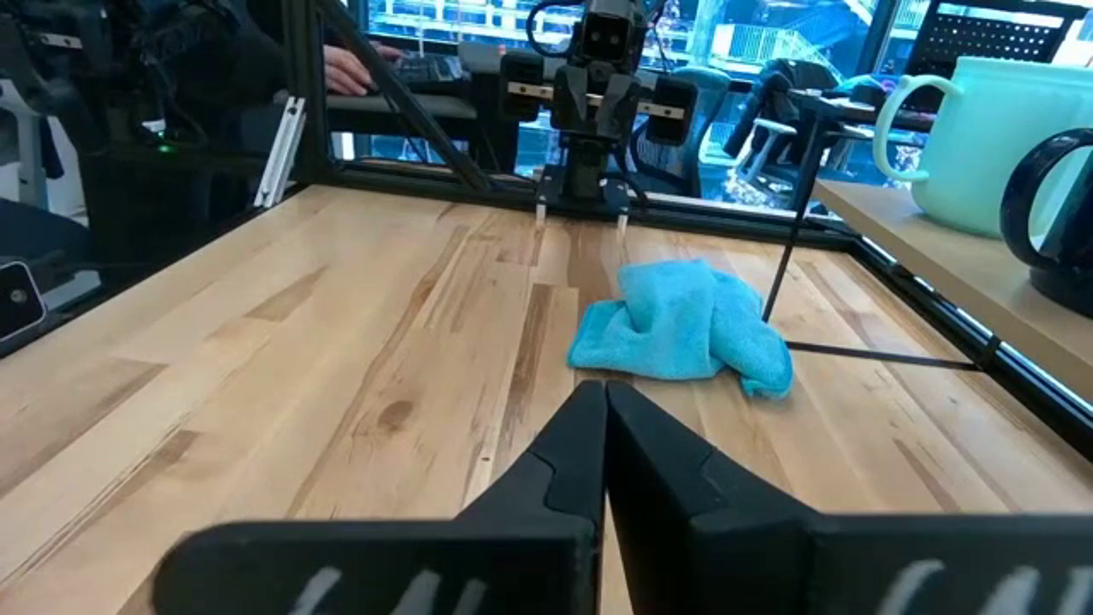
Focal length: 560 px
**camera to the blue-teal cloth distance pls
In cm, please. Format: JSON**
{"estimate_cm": 42.1}

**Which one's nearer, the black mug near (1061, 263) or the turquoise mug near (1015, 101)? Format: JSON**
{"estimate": "black mug"}

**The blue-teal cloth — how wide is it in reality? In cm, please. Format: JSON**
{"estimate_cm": 15.6}

